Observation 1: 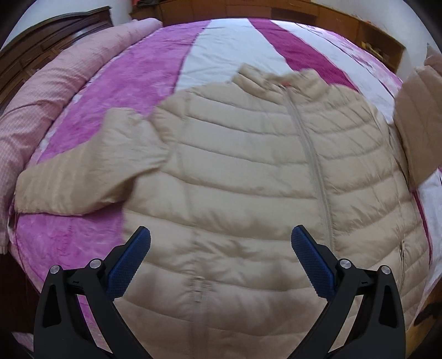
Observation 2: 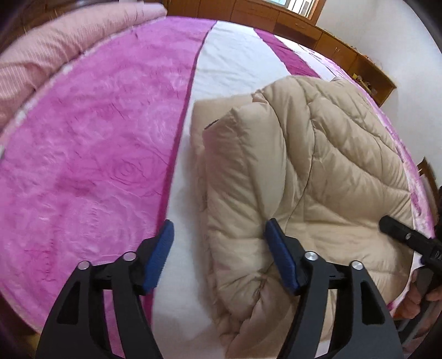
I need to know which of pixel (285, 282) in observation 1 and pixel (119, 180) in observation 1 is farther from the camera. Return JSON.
{"value": "pixel (119, 180) in observation 1"}
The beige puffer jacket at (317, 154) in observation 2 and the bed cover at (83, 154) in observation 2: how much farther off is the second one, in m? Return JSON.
{"value_m": 0.057}
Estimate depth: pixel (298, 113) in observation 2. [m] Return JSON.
{"value_m": 0.118}
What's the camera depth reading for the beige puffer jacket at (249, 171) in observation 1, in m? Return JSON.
{"value_m": 0.186}
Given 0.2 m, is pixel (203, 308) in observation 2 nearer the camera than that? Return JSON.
{"value": true}
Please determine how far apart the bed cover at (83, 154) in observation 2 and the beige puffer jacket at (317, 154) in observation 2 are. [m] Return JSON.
{"value_m": 0.265}
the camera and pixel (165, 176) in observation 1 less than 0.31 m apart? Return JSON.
{"value": true}
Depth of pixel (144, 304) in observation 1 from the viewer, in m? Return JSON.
{"value_m": 0.117}
